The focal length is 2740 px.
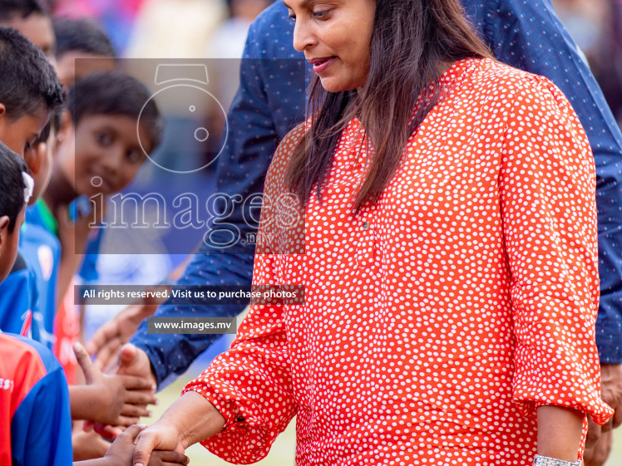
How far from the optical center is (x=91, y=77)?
28.1 feet

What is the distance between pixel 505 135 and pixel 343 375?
1.92ft

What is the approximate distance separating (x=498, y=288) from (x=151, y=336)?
190 centimetres

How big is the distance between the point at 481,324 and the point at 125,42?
63.1ft

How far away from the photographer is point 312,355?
5.72 meters

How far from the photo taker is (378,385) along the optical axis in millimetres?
5406

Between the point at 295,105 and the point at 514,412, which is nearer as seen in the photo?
the point at 514,412

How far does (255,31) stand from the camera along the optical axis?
7.47 meters

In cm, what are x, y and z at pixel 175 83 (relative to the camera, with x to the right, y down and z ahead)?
(-44, -49, 890)

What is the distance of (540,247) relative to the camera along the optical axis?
5.31m

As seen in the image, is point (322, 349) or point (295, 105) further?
point (295, 105)

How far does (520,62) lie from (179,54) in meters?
15.7

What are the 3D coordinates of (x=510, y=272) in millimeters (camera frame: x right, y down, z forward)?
(392, 77, 5411)

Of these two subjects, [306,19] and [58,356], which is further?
[58,356]

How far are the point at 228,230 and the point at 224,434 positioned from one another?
40.9 inches

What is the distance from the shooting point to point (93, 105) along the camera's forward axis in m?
8.39

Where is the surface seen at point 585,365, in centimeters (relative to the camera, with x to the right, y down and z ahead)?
(53, 25, 529)

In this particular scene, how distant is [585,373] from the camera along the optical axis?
17.3 feet

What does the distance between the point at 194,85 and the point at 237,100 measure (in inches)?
38.9

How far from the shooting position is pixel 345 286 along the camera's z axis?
5.62 meters

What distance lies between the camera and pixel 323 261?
573cm
